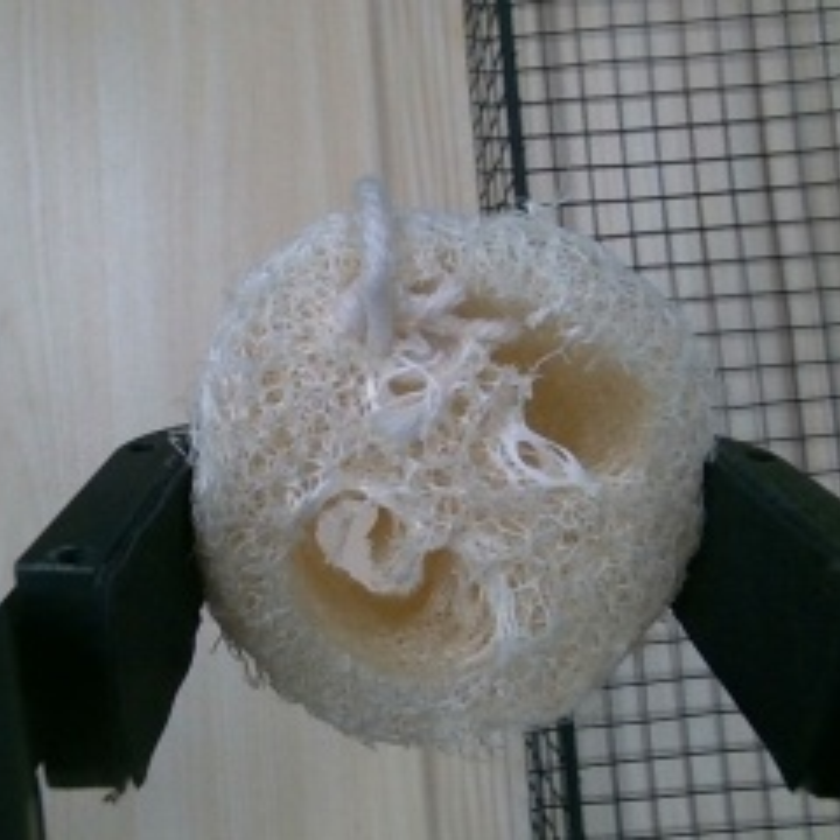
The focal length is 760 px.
The pale round loofah sponge is approximately 50 mm in width.
Judging by eye, the pale round loofah sponge is 71 mm from the camera.
